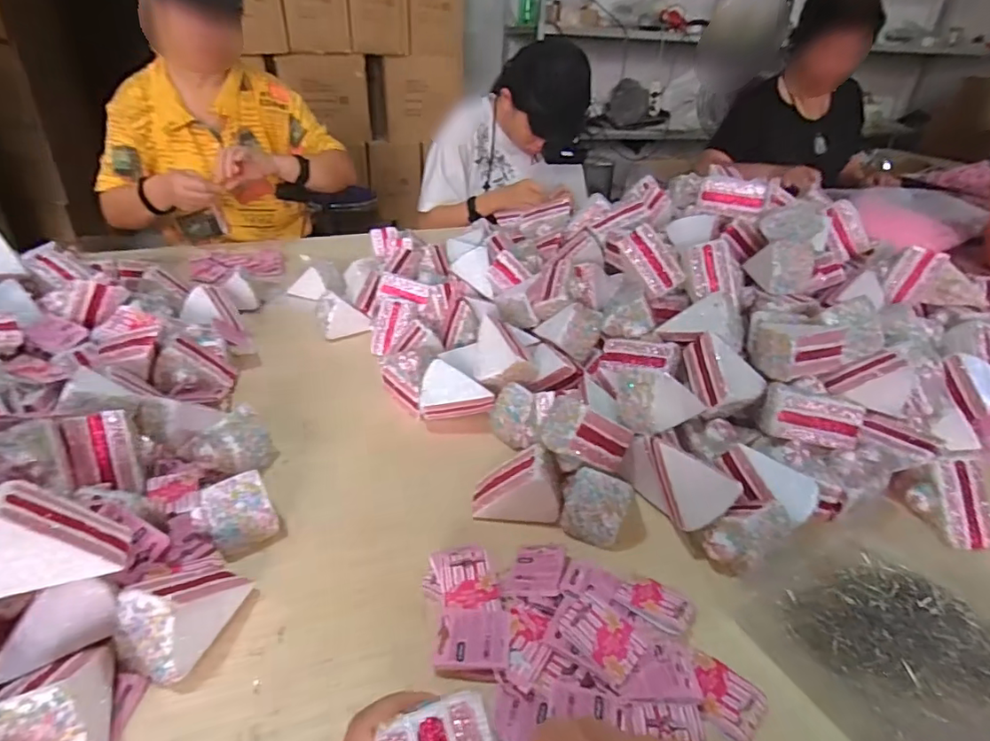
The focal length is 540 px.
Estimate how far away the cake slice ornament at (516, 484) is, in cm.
53.2
